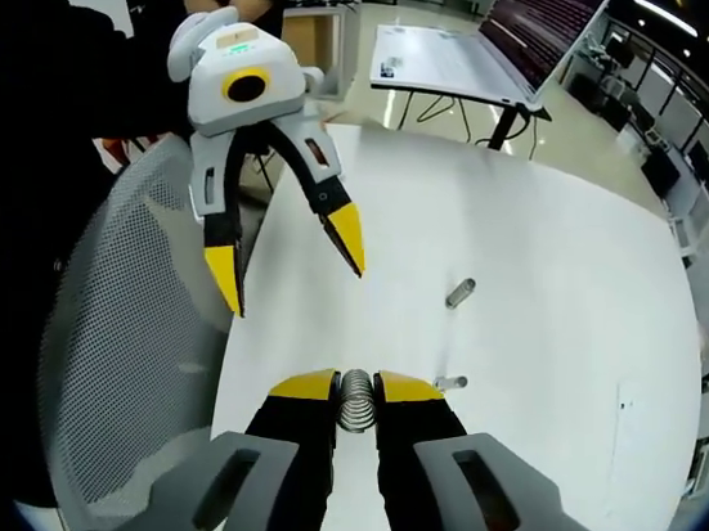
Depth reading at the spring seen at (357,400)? ~10.0cm.
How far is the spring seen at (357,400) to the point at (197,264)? ~25.0cm.
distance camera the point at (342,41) ~147.5cm.
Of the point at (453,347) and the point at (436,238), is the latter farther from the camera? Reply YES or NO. YES.
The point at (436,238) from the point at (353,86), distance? ~220.2cm.
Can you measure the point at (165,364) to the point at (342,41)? ~212.6cm.
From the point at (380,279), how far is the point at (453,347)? ~11.7cm.
